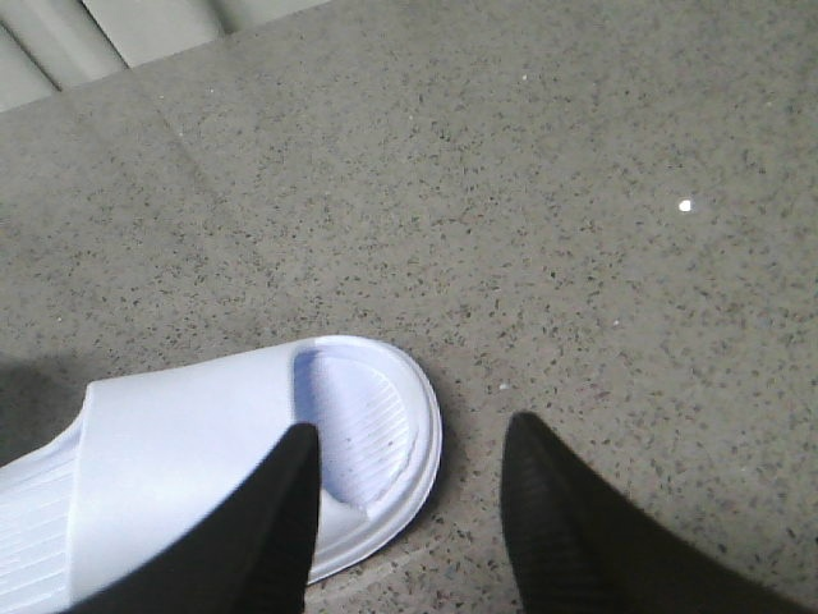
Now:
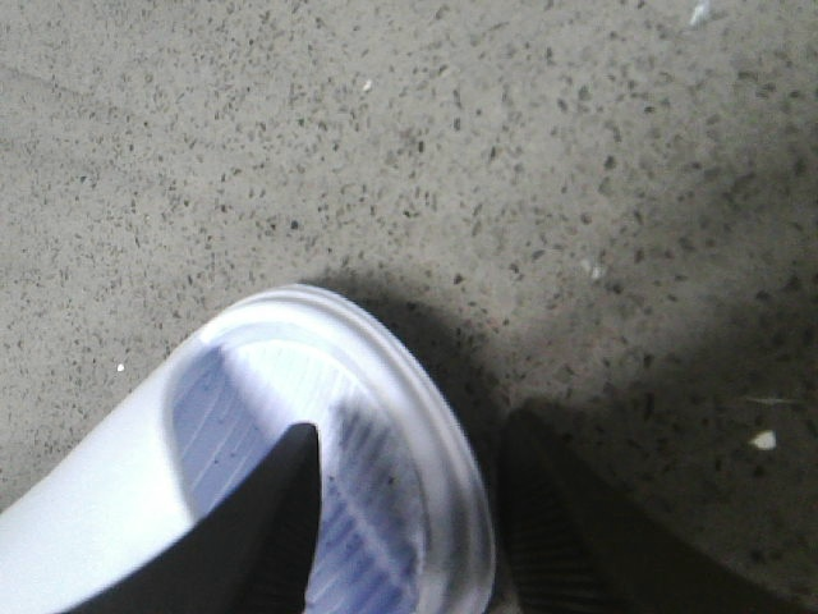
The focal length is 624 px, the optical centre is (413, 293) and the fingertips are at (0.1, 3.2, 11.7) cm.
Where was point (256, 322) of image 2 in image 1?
[349, 346]
